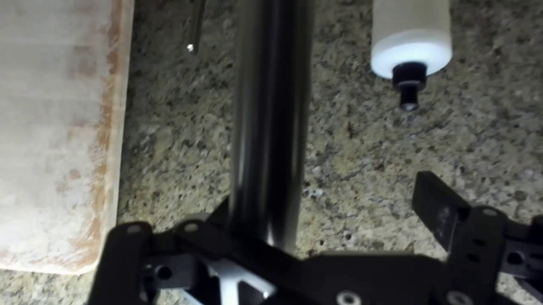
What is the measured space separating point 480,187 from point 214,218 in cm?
30.9

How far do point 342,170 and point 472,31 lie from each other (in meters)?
0.220

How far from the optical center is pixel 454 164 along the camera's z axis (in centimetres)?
32.3

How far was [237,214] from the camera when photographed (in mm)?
106

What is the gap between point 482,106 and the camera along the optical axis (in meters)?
0.334

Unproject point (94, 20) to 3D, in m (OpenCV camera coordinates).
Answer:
(-0.169, -0.125, 0.294)

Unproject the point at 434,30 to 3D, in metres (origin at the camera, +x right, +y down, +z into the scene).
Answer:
(0.123, -0.094, 0.238)

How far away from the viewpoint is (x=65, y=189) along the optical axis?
29.1 cm

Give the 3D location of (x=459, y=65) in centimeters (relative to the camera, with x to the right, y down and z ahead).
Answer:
(20.6, -9.7, 34.5)

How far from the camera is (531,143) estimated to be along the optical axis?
1.061 ft

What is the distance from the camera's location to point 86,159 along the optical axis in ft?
0.954

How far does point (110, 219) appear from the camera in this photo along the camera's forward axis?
11.80 inches

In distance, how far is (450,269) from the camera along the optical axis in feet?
0.261

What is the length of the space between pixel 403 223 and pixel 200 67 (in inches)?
11.01

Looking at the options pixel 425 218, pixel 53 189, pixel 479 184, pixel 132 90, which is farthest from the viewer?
pixel 132 90

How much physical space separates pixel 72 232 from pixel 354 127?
11.63 inches

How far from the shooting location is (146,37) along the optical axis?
0.373 m

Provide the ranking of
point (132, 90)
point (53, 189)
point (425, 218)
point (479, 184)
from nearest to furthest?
point (425, 218) → point (53, 189) → point (479, 184) → point (132, 90)

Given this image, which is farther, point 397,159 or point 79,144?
point 397,159

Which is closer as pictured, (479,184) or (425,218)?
(425,218)

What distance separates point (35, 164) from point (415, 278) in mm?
336

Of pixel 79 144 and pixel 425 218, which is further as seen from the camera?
pixel 79 144

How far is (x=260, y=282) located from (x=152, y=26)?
0.374m
